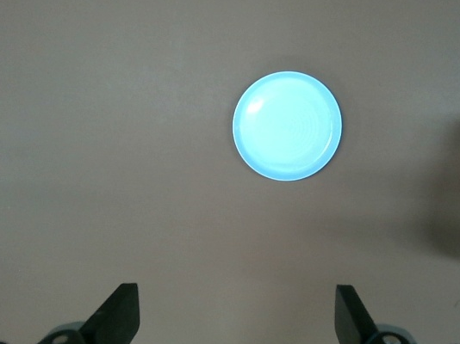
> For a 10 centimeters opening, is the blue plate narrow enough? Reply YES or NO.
NO
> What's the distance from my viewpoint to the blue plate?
Close to 58.1 centimeters.
